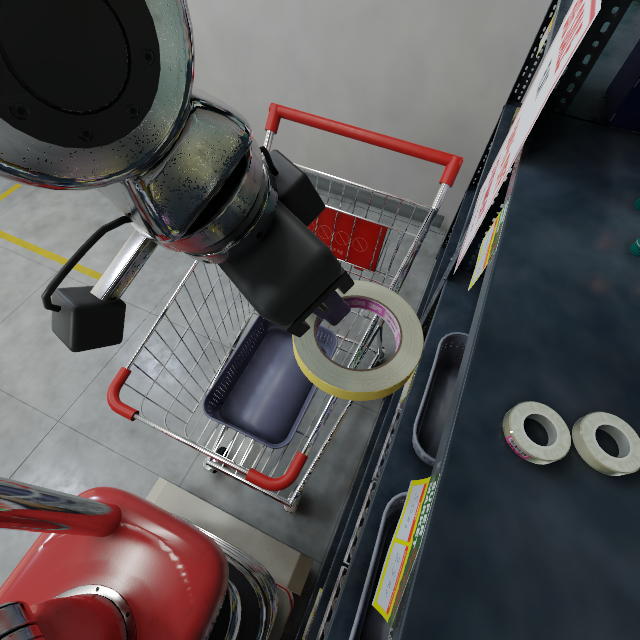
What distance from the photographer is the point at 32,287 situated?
6.191 ft

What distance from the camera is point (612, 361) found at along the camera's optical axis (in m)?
0.36

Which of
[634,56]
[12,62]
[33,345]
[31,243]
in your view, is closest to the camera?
[12,62]

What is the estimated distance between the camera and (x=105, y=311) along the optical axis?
0.17 meters

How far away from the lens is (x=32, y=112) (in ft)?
0.29

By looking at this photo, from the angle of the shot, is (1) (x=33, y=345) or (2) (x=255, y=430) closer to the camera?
(2) (x=255, y=430)

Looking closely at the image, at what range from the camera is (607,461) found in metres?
0.29

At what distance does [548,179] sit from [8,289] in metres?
2.34

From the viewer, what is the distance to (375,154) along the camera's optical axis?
204.0 cm

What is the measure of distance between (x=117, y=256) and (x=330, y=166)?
2245 mm

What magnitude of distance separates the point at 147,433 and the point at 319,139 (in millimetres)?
1767

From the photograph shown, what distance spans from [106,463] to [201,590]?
3.599 ft

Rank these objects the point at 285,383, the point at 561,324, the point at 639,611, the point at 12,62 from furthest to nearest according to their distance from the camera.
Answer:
1. the point at 285,383
2. the point at 561,324
3. the point at 639,611
4. the point at 12,62

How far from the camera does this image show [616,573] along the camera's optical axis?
26.3cm

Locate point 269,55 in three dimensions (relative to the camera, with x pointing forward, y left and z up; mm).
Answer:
(1862, 255, 1338)

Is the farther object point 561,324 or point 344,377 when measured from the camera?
point 561,324

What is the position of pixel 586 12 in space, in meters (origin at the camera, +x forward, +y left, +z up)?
(0.441, -0.320, 0.369)

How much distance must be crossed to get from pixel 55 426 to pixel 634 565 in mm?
1840

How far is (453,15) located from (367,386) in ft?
5.77

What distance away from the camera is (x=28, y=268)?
1951 millimetres

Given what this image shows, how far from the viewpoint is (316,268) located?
17.6 centimetres

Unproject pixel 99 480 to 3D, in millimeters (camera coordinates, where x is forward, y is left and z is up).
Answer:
(1419, 850, -619)
